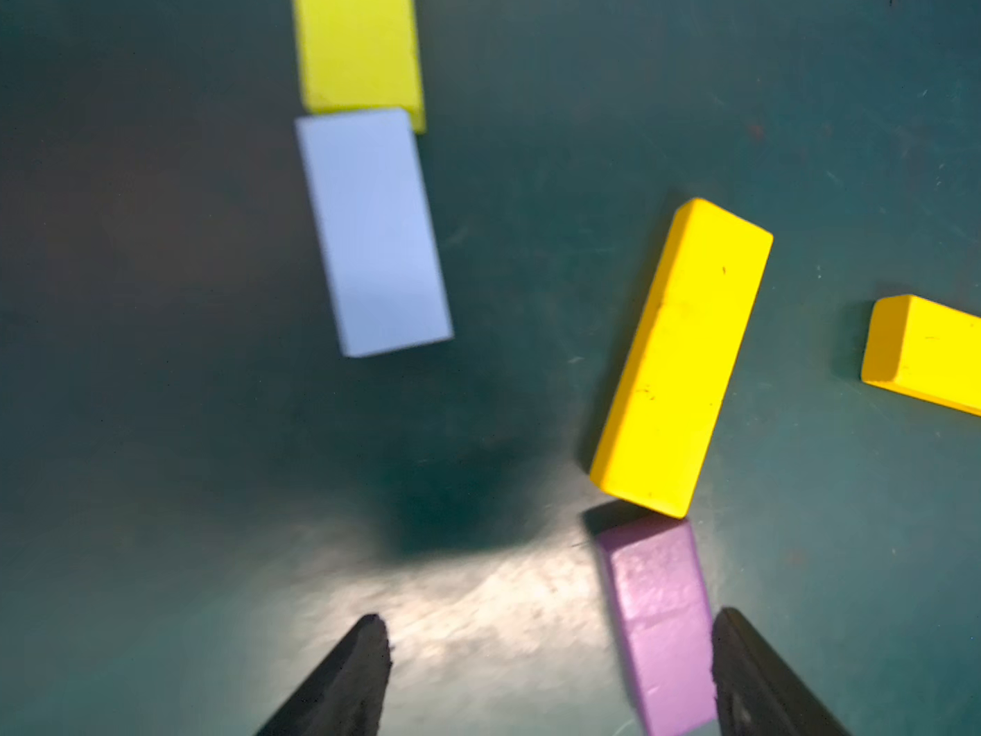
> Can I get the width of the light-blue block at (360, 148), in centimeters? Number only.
2.9
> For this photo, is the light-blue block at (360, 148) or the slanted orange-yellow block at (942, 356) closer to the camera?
light-blue block
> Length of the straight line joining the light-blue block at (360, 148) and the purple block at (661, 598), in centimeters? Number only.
15.0
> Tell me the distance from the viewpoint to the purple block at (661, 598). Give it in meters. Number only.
0.143
